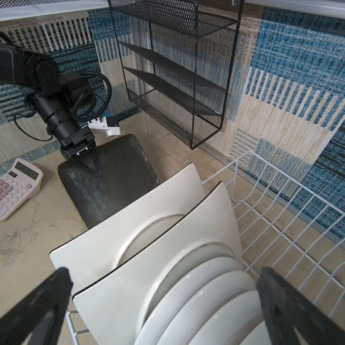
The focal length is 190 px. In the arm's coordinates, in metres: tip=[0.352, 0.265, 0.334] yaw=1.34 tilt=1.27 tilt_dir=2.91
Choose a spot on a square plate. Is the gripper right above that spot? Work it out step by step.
Square plate: at (112, 179)
Where the gripper would land: (163, 333)
Error right in the picture ≈ -0.119 m
Error up in the picture ≈ 0.287 m
Picture right, in the arm's axes = (cos(yaw), sin(yaw)) = (cos(1.34), sin(1.34)) = (0.229, 0.973)
Picture up, in the arm's axes = (-sin(yaw), cos(yaw)) = (-0.973, 0.229)
Move = error right * picture right + error up * picture up = -0.119 * (0.229, 0.973) + 0.287 * (-0.973, 0.229) = (-0.307, -0.050) m
New position = tip + move = (0.352, 0.265) + (-0.307, -0.050) = (0.045, 0.215) m
Length of the move = sqrt((-0.307)^2 + (-0.050)^2) = 0.311 m
Lined up (within 0.02 m)? 0.311 >= 0.02, so no
